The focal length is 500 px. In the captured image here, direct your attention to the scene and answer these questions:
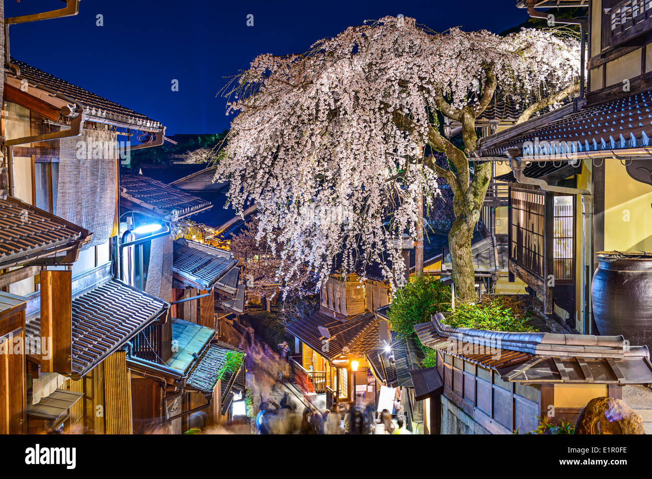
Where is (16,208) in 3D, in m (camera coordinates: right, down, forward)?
(-3.82, -0.39, 6.17)

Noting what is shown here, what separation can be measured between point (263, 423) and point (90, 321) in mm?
8416

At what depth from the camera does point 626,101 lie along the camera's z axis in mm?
7133

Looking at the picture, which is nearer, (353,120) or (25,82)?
(25,82)

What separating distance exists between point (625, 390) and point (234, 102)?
7.81 meters

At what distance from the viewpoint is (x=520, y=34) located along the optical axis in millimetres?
10195

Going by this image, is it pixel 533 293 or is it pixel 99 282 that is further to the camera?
pixel 533 293

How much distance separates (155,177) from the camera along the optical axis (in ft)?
104

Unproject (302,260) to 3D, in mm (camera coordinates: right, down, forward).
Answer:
(-465, 406, 9758)

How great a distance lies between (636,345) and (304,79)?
658 cm

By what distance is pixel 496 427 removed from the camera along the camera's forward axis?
24.8ft

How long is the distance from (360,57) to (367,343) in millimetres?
14815

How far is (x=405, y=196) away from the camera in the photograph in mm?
9555

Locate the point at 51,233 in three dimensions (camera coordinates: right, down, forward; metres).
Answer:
(-3.28, -0.07, 5.97)

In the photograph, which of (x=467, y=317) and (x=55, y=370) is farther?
(x=467, y=317)

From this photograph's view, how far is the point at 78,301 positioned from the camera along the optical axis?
8.81 m

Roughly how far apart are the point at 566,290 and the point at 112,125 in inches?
382

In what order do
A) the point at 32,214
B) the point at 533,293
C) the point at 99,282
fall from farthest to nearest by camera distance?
the point at 533,293 → the point at 99,282 → the point at 32,214

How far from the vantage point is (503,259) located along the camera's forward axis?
609 inches

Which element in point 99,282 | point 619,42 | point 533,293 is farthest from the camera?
point 533,293

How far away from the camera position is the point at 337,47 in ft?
29.3

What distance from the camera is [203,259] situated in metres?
18.2

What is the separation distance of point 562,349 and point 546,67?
6.71 meters
